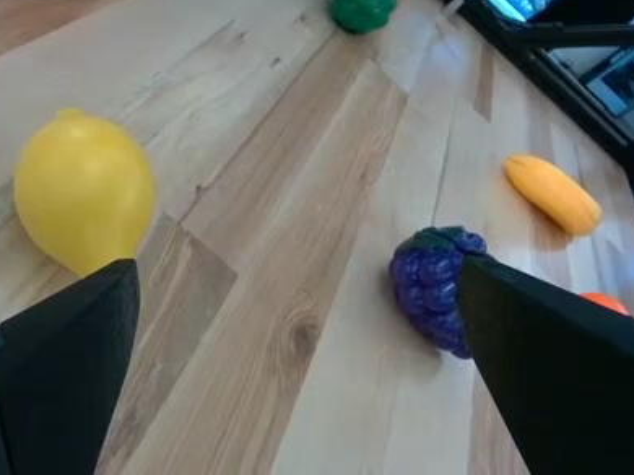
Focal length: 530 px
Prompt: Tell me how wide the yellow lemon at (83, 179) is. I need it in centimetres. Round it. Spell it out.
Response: four centimetres

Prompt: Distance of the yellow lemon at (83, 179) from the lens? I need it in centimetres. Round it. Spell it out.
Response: fifteen centimetres

